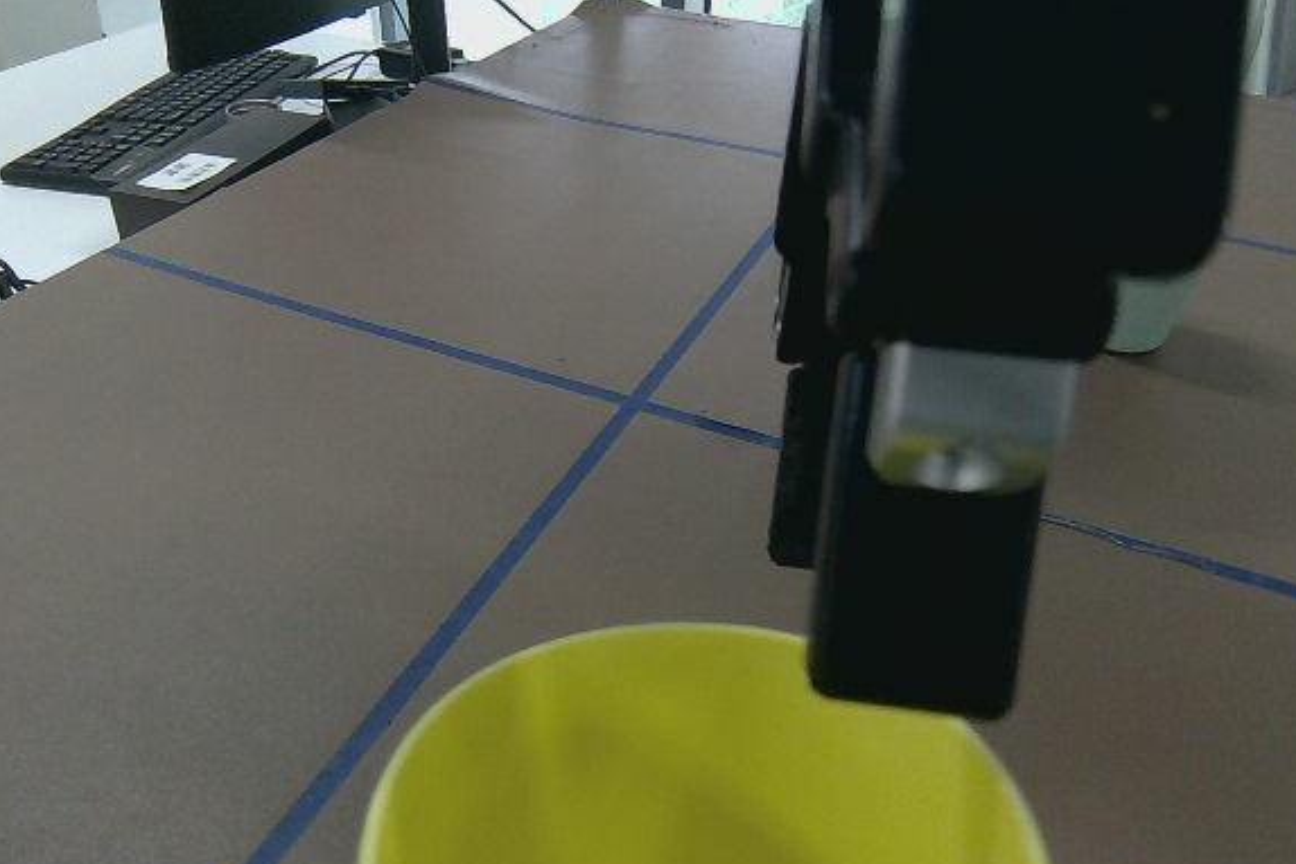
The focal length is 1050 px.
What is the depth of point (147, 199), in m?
0.853
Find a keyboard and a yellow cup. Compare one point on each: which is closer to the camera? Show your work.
Keyboard: at (170, 111), depth ≈ 111.6 cm
Yellow cup: at (633, 799), depth ≈ 14.3 cm
Compare the depths: 14.3 < 111.6
Closer: yellow cup
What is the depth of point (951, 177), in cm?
8.2
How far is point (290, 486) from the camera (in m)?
0.521
